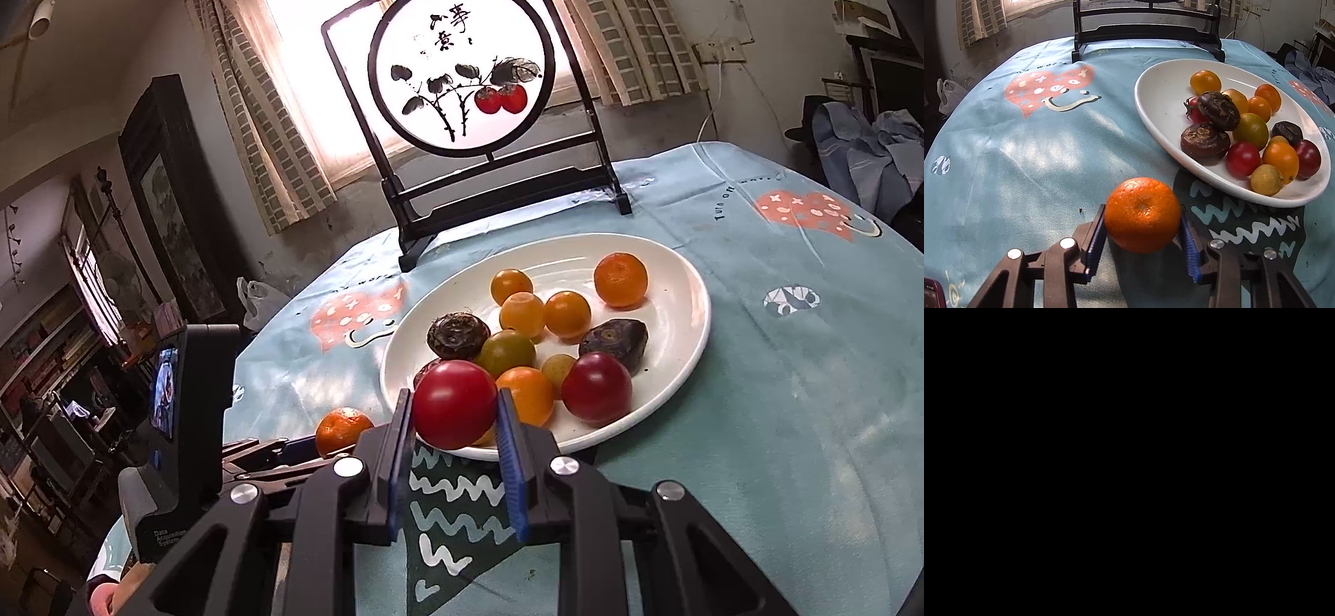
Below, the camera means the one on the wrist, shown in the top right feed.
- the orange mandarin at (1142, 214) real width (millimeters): 43
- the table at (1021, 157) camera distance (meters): 0.157
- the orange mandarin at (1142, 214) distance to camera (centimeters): 9.1
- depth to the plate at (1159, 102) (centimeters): 20.4
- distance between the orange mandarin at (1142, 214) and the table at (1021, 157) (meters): 0.141
